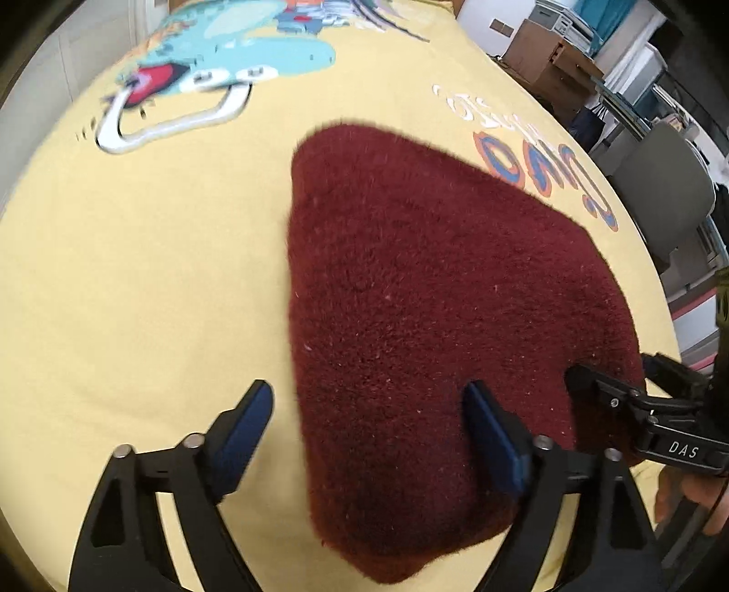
Q1. camera to the fuzzy maroon knitted garment seen at (437, 328) distance pls
Round it.
A1. about 12 centimeters

Q2. Find out if point (132, 269) is farther than 10 centimeters from the camera
A2. yes

Q3. Work out how far point (276, 299) is from the camera's viewpoint. Round it.
A3. about 19 centimeters

Q4. Which sits closer to the camera, point (275, 155) or point (261, 344), in this frame?
A4. point (261, 344)

Q5. Distance of point (284, 228) from the lens? Round it.
A5. about 21 centimeters

Q6. Please determine how far apart point (203, 408) and the fuzzy maroon knitted garment seen at (437, 328) are. Round it.
A6. about 15 centimeters

Q7. Tell me the distance between the camera and point (148, 441). Round it.
A7. about 13 centimeters

